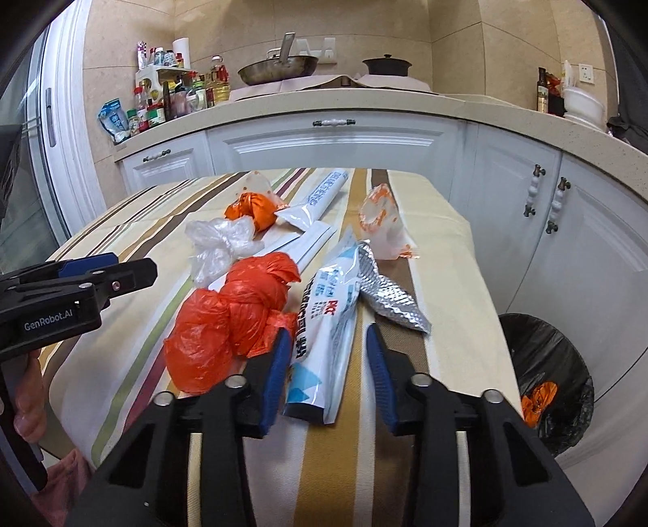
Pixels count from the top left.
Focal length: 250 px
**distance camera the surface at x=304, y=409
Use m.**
0.089 meters

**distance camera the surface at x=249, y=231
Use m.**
0.211 meters

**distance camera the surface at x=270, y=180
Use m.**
0.414 meters

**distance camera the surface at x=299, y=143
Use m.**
0.653 meters

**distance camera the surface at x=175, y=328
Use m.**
0.104 meters

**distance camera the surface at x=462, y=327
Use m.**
0.141 meters

